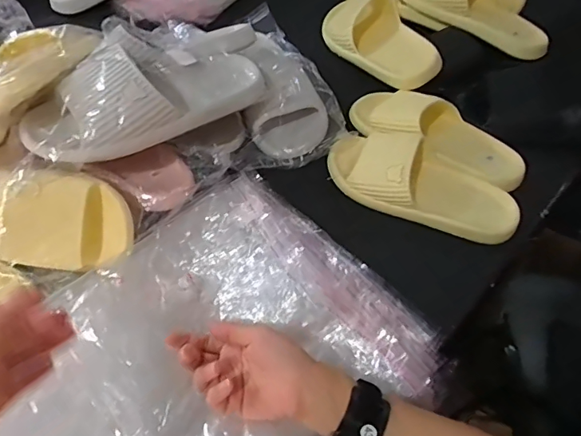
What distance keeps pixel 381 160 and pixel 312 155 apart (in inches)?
3.52

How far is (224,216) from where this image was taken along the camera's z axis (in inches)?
19.19

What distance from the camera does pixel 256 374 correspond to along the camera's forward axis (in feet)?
1.383

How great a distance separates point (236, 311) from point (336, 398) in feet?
0.442

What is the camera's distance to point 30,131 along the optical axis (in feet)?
1.660

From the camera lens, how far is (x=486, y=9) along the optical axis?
2.575 feet

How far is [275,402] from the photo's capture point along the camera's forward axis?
0.400 m

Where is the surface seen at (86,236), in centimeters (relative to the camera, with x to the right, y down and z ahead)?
(-20.9, 1.9, 48.4)

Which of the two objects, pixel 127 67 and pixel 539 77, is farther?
pixel 539 77

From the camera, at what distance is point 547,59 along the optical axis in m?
0.676

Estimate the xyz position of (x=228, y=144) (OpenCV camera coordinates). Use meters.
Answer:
(-0.080, -0.096, 0.609)

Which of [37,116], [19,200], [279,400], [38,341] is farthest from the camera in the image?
[37,116]

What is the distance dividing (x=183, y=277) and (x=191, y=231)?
0.158ft

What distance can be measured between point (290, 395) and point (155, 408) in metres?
0.128

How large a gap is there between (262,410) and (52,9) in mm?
808

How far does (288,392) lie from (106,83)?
0.360m

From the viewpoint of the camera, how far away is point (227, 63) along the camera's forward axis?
0.589 meters

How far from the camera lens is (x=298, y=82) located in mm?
646

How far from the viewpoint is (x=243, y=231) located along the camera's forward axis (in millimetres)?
484

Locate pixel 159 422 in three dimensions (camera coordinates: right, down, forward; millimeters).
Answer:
(-117, 182, 419)

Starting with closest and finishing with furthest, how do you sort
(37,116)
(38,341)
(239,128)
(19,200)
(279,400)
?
(38,341)
(279,400)
(19,200)
(37,116)
(239,128)

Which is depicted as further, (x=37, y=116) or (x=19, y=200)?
(x=37, y=116)

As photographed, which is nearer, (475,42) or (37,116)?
(37,116)
